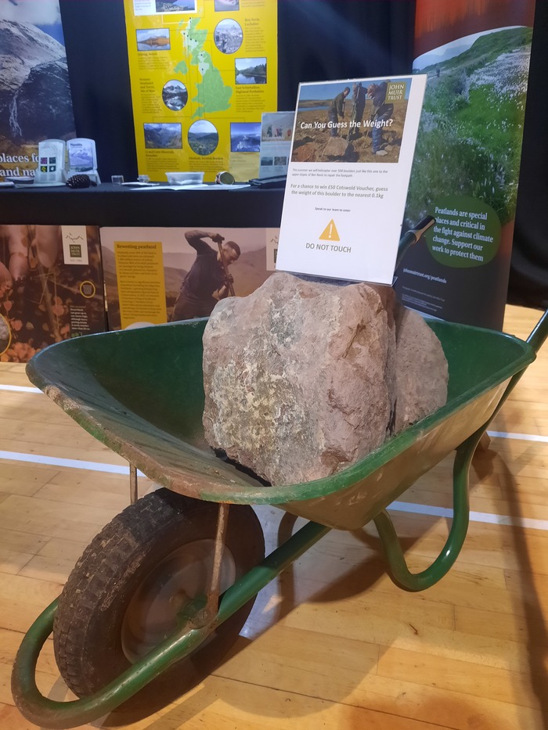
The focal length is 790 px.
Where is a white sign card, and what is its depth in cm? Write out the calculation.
Pixel: (350, 178)
Edge pixels: (326, 276), (372, 79)
Size in the image = sqrt((372 - 326)^2 + (276 - 79)^2) = 202 px
Actual size ≈ 40.0 cm
Distance = focal length * actual size / size in the image = 790 * 40.0 / 202 = 156.4 cm
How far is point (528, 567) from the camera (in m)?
1.867
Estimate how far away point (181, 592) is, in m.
1.528
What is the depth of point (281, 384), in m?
1.564
